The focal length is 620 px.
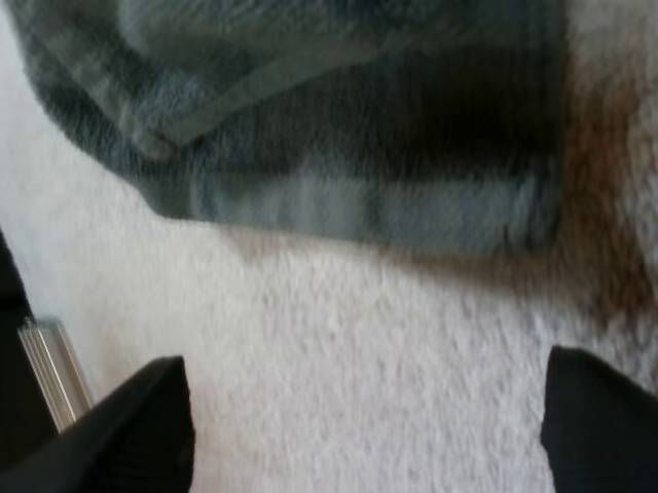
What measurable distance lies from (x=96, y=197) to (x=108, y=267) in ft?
0.13

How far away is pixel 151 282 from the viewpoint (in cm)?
30.3

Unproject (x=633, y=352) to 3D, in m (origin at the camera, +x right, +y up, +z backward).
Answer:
(0.059, -0.019, -0.126)

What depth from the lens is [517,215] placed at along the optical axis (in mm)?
131

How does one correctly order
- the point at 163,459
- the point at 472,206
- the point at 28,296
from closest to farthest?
the point at 163,459 < the point at 472,206 < the point at 28,296

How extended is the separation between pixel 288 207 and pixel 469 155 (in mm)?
68

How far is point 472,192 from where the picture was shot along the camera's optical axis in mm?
137

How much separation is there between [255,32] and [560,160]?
0.07 metres

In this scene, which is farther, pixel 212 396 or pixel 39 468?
pixel 212 396

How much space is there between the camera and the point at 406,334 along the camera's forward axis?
176 mm

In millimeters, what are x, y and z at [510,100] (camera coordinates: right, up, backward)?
(35, 31, -126)

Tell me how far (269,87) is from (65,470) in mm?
113

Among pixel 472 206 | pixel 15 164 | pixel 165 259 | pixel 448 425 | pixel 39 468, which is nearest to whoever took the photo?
pixel 39 468

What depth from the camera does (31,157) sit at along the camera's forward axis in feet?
1.26

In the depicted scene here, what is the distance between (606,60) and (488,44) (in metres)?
0.02

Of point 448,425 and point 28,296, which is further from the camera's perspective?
point 28,296

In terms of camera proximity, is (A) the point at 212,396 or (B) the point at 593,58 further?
(A) the point at 212,396

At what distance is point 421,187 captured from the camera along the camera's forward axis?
0.482ft

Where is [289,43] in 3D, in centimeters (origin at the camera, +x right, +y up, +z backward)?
(-1.0, 4.7, -13.9)

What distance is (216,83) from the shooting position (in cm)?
16.7

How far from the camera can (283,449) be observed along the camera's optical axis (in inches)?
9.95

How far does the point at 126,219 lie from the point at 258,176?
0.448 feet

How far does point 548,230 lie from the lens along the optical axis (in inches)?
5.10
